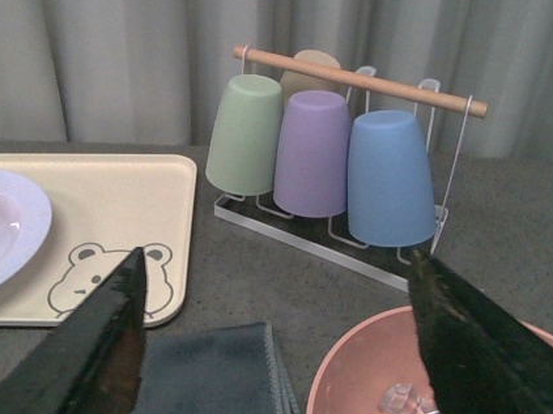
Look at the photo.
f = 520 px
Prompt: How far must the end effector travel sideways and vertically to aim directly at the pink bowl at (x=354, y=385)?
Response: Right by 77 millimeters / down by 239 millimeters.

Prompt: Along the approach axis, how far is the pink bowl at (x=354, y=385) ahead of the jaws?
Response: 140 millimeters.

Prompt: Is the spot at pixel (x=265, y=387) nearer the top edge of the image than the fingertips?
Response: No.

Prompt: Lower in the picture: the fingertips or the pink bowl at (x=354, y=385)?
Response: The pink bowl at (x=354, y=385).

